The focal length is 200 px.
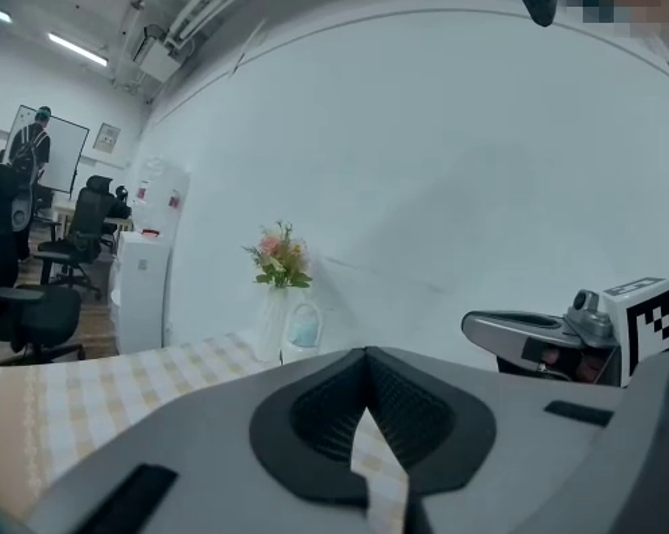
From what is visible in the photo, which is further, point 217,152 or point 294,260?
point 217,152

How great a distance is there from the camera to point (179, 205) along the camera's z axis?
113.1cm

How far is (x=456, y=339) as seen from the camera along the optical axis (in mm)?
400

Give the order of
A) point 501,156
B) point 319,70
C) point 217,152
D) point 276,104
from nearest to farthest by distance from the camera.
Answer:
point 501,156
point 319,70
point 276,104
point 217,152

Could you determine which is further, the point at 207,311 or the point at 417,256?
the point at 207,311

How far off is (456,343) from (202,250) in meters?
1.090

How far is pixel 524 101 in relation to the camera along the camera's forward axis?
0.981 feet

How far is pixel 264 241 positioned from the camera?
420mm

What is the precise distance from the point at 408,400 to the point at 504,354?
0.128m

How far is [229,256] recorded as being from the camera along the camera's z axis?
0.800 meters

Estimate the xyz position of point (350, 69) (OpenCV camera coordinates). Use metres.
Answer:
(0.040, -0.752, 0.571)

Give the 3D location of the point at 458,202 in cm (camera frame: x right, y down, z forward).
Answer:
(28.8, -15.0, 40.7)

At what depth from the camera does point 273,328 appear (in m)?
0.511

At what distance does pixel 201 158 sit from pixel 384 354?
146.8 cm

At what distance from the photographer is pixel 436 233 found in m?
0.431

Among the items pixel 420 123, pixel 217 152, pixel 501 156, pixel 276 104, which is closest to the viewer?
pixel 501 156

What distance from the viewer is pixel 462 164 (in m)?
0.399

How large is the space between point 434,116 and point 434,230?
1.095 feet

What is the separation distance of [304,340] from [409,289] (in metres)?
0.263

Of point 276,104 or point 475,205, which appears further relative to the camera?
point 276,104

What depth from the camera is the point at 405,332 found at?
1.504 ft

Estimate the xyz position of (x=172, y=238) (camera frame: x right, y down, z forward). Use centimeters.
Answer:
(-104.3, -16.2, 114.3)

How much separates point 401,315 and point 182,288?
1.163m
